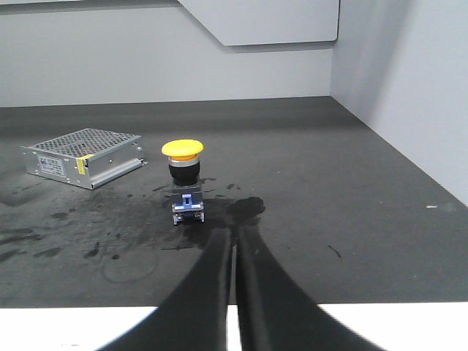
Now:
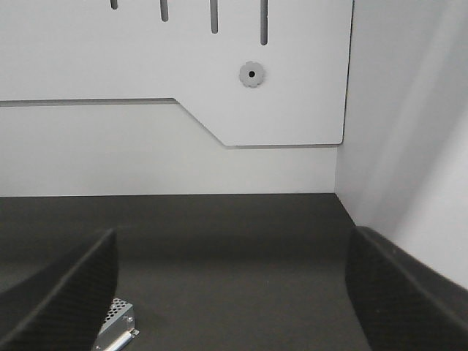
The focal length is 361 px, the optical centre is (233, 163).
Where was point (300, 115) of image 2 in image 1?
[296, 12]
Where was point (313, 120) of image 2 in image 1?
[309, 16]
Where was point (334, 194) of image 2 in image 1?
[329, 96]
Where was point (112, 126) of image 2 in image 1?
[114, 29]
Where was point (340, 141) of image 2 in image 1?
[334, 38]
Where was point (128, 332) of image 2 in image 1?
[138, 159]
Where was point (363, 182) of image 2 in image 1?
[355, 62]
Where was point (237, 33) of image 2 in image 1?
out of view
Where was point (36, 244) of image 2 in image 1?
[48, 126]
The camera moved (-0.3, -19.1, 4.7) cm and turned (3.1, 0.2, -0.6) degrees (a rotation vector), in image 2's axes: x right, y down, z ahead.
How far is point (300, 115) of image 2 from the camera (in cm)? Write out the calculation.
Same point in image 1: (296, 12)
Lens distortion: small
Corrected for the turn = (296, 12) rotated by (-3.1, -0.2, 0.6) degrees = (295, 35)
Disparity in y = 35 - 115 = -80 px
Pixels from centre = 35 - 163 = -128 px
Depth = (focal length · move down - pixels from centre · move ahead) / disparity = (361 · (-19.1) - (-128) · 4.7) / (-80) = (-6895.1 - (-601.6)) / (-80) = -6293.5 / (-80) = 78.7 cm
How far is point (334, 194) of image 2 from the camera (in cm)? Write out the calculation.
Same point in image 1: (329, 96)
Lens distortion: small
Corrected for the turn = (329, 96) rotated by (-3.1, -0.2, 0.6) degrees = (327, 117)
Disparity in y = 117 - 194 = -77 px
Pixels from centre = 117 - 163 = -46 px
Depth = (focal length · move down - pixels from centre · move ahead) / disparity = (361 · (-19.1) - (-46) · 4.7) / (-77) = (-6895.1 - (-216.2)) / (-77) = -6678.9 / (-77) = 86.7 cm
